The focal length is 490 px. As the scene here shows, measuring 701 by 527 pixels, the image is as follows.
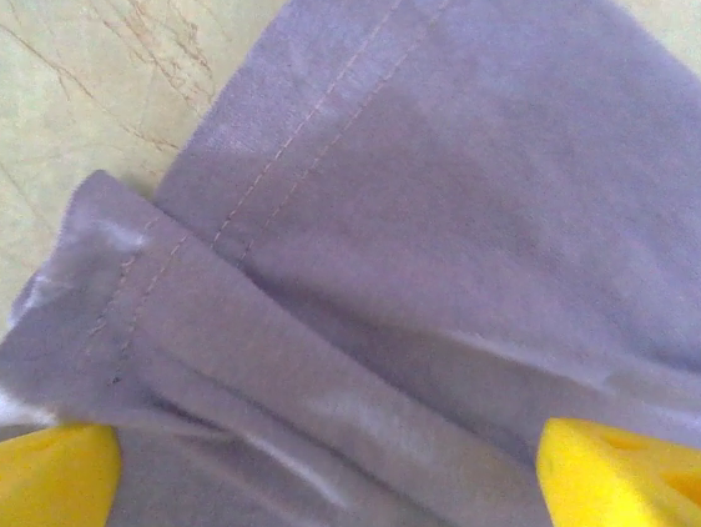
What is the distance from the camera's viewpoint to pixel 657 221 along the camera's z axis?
0.370ft

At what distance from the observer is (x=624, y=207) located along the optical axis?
11.1 centimetres

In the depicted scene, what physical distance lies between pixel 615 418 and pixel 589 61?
0.265ft

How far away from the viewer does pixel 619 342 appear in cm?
11.4

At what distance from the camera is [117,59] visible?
9.3 centimetres

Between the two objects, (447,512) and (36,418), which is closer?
(36,418)

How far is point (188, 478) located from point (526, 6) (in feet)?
0.39

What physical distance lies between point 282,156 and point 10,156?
55mm

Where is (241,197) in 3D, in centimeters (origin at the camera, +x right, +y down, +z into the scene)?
(-2.2, -1.3, 9.8)

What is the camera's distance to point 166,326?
0.310ft

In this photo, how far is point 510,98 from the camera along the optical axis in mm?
105

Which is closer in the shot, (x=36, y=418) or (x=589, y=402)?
(x=36, y=418)

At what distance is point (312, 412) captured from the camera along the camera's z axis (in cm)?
10.0

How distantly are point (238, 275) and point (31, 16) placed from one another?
64 mm

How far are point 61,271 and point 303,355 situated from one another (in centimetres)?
5.0

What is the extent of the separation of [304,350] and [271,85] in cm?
5.4

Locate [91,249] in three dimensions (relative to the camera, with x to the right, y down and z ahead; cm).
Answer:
(-5.0, -0.3, 9.2)

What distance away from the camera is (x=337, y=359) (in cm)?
10.1

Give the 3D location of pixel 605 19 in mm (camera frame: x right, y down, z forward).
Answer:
(53, -51, 104)

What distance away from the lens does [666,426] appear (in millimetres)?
119

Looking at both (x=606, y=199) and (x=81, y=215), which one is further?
(x=606, y=199)
